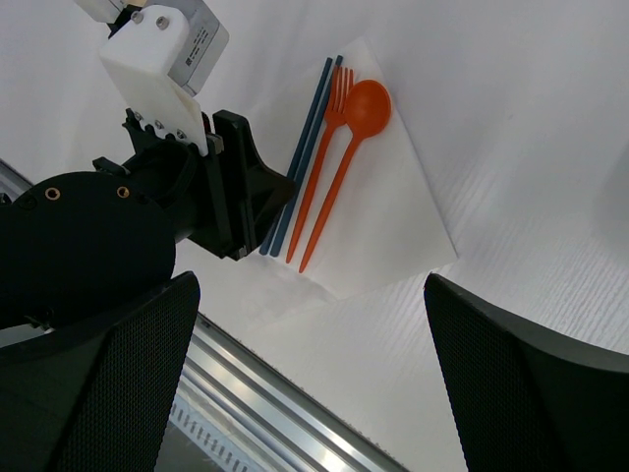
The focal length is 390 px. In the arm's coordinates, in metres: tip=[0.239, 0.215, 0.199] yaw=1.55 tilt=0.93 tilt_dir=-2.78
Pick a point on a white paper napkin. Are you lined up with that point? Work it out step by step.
White paper napkin: at (385, 236)
Spot straight below the gripper: (413, 250)
Error right in the picture: about -0.023 m
Error up in the picture: about 0.011 m
Picture right, in the arm's axes = (cos(yaw), sin(yaw)) = (cos(1.55), sin(1.55)) = (0.021, 1.000)
Picture up, in the arm's axes = (-sin(yaw), cos(yaw)) = (-1.000, 0.021)
Move = error right * picture right + error up * picture up = -0.023 * (0.021, 1.000) + 0.011 * (-1.000, 0.021) = (-0.011, -0.023) m
Goal = tip + move = (0.239, 0.215) + (-0.011, -0.023) = (0.228, 0.192) m
Length of the move = sqrt((-0.011)^2 + (-0.023)^2) = 0.025 m
Lined up (within 0.02 m)? 0.025 >= 0.02, so no
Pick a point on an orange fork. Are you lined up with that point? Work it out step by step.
Orange fork: at (341, 76)
Spot straight below the gripper: (413, 250)
Error right in the picture: about -0.061 m
Error up in the picture: about 0.147 m
Picture right, in the arm's axes = (cos(yaw), sin(yaw)) = (cos(1.55), sin(1.55)) = (0.021, 1.000)
Picture up, in the arm's axes = (-sin(yaw), cos(yaw)) = (-1.000, 0.021)
Move = error right * picture right + error up * picture up = -0.061 * (0.021, 1.000) + 0.147 * (-1.000, 0.021) = (-0.148, -0.058) m
Goal = tip + move = (0.239, 0.215) + (-0.148, -0.058) = (0.091, 0.157) m
Length of the move = sqrt((-0.148)^2 + (-0.058)^2) = 0.159 m
Lined up (within 0.02 m)? 0.159 >= 0.02, so no
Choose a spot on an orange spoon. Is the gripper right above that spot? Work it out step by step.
Orange spoon: at (368, 105)
Spot straight below the gripper: (413, 250)
Error right in the picture: about -0.033 m
Error up in the picture: about 0.115 m
Picture right, in the arm's axes = (cos(yaw), sin(yaw)) = (cos(1.55), sin(1.55)) = (0.021, 1.000)
Picture up, in the arm's axes = (-sin(yaw), cos(yaw)) = (-1.000, 0.021)
Move = error right * picture right + error up * picture up = -0.033 * (0.021, 1.000) + 0.115 * (-1.000, 0.021) = (-0.116, -0.031) m
Goal = tip + move = (0.239, 0.215) + (-0.116, -0.031) = (0.123, 0.184) m
Length of the move = sqrt((-0.116)^2 + (-0.031)^2) = 0.120 m
Lined up (within 0.02 m)? 0.120 >= 0.02, so no
